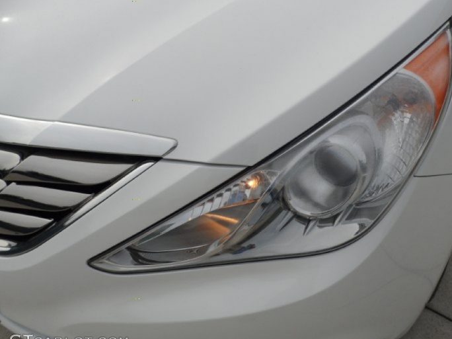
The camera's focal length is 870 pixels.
Operator: Please estimate how far the clear headlight housing at pixel (310,180) lies from the amber turn signal lens at pixel (435,68).
Robot: 0.28 meters
Operator: What distance is the clear headlight housing from the camera at?
Robot: 1.41 meters
Operator: Can I get the width of the amber turn signal lens at pixel (435,68)?
Robot: 0.08 meters
Operator: What's the range from the camera to the amber turn signal lens at pixel (435,68)?
Robot: 1.44 meters
